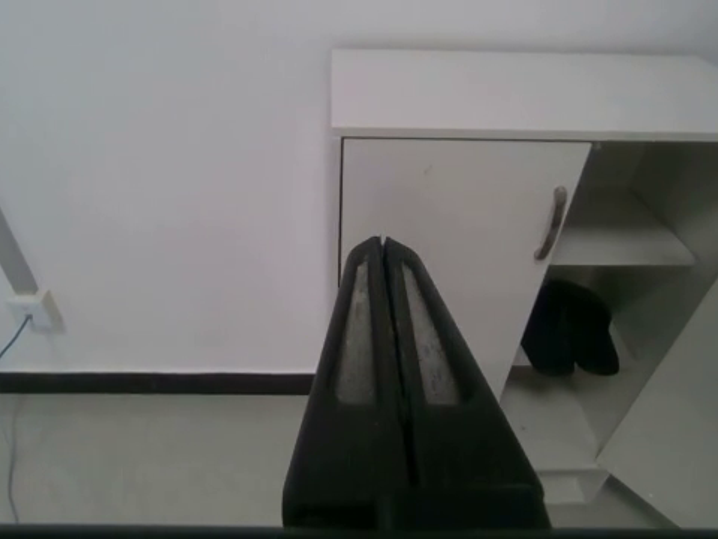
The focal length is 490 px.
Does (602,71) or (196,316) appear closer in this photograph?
(602,71)

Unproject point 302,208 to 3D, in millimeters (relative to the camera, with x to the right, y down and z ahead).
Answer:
(-100, -106, 861)

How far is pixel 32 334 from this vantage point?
3.339 feet

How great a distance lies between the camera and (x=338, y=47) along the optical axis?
699mm

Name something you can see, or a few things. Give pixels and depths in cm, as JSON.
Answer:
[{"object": "slim handle", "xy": [554, 225], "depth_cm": 54.8}, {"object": "shut door", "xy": [455, 256], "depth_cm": 57.6}, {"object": "shelf", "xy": [628, 246], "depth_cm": 72.6}, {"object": "cabinet", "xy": [554, 90], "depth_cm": 56.9}]

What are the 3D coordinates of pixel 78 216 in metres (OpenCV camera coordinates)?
(-0.495, -0.094, 0.845)

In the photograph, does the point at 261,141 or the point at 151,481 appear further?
the point at 151,481

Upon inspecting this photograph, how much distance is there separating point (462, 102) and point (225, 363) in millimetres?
809

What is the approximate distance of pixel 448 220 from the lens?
54.3 centimetres

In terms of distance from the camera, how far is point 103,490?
985 millimetres

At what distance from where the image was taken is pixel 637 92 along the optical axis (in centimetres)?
58.2

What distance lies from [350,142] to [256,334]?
0.67 meters

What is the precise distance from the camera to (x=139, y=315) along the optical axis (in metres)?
1.00

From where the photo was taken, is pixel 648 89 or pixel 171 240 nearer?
pixel 648 89

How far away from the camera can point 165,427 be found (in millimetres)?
1087

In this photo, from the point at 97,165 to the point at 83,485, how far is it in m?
0.67

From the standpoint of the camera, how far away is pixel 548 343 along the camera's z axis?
845 millimetres

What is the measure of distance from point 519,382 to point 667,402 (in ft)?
1.04
